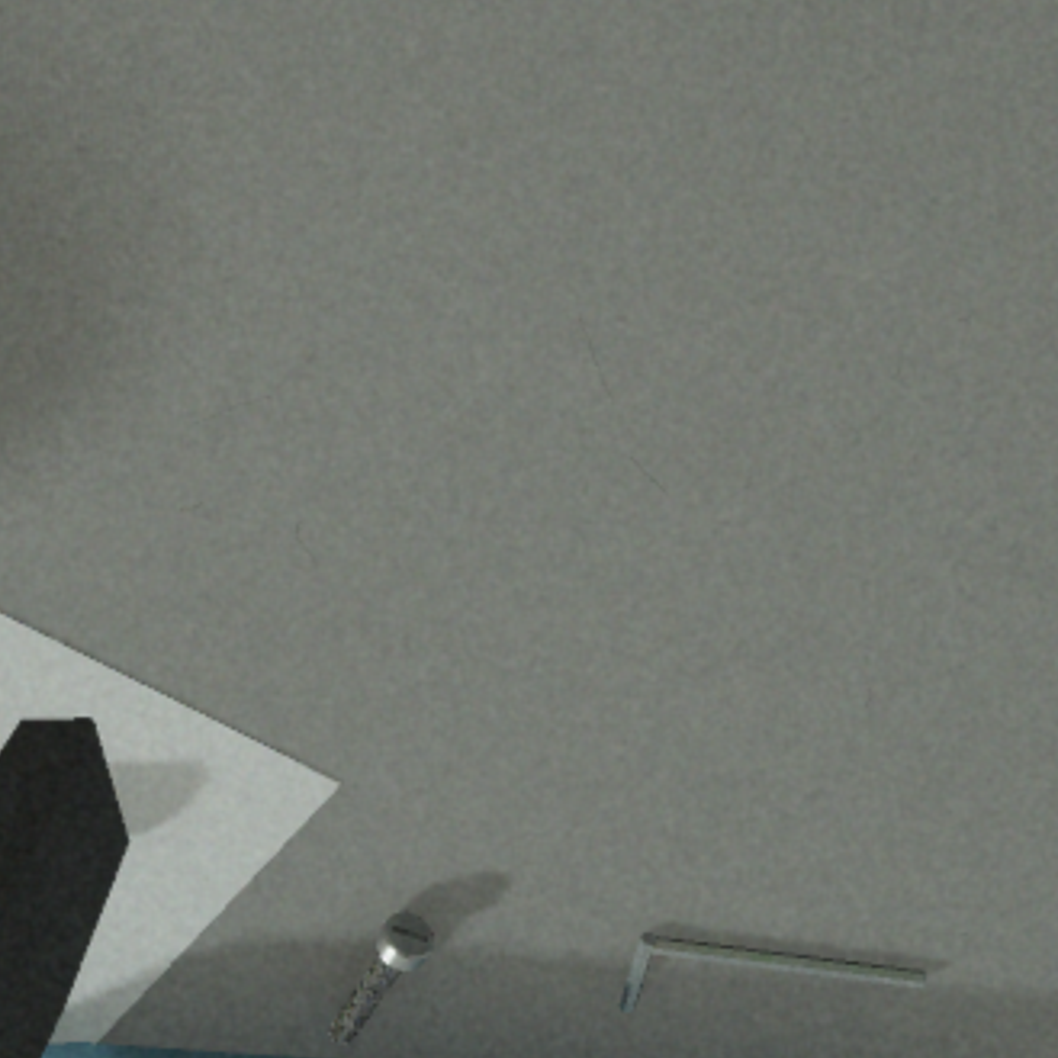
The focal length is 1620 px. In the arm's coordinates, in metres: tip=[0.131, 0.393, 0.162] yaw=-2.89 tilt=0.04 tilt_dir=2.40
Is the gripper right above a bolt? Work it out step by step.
Bolt: pixel (397, 953)
Going straight down, the gripper lands at: (683, 177)
Error right in the image ≈ -0.061 m
Error up in the image ≈ -0.163 m
Image right, in the arm's axes = (cos(yaw), sin(yaw)) = (cos(-2.89), sin(-2.89)) = (-0.969, -0.249)
Image up, in the arm's axes = (-sin(yaw), cos(yaw)) = (0.249, -0.969)
Move = error right * image right + error up * image up = -0.061 * (-0.969, -0.249) + (-0.163) * (0.249, -0.969) = (0.019, 0.173) m
New position = tip + move = (0.131, 0.393) + (0.019, 0.173) = (0.150, 0.566) m
Distance to move = sqrt(0.019^2 + 0.173^2) = 0.174 m
Lined up (within 0.02 m)? 0.174 >= 0.02, so no
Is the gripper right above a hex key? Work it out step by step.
Hex key: pixel (757, 959)
Going straight down, the gripper lands at: (683, 177)
Error right in the image ≈ 0.012 m
Error up in the image ≈ -0.178 m
Image right, in the arm's axes = (cos(yaw), sin(yaw)) = (cos(-2.89), sin(-2.89)) = (-0.969, -0.249)
Image up, in the arm's axes = (-sin(yaw), cos(yaw)) = (0.249, -0.969)
Move = error right * image right + error up * image up = 0.012 * (-0.969, -0.249) + (-0.178) * (0.249, -0.969) = (-0.056, 0.169) m
New position = tip + move = (0.131, 0.393) + (-0.056, 0.169) = (0.075, 0.562) m
Distance to move = sqrt((-0.056)^2 + 0.169^2) = 0.178 m
Lined up (within 0.02 m)? 0.178 >= 0.02, so no
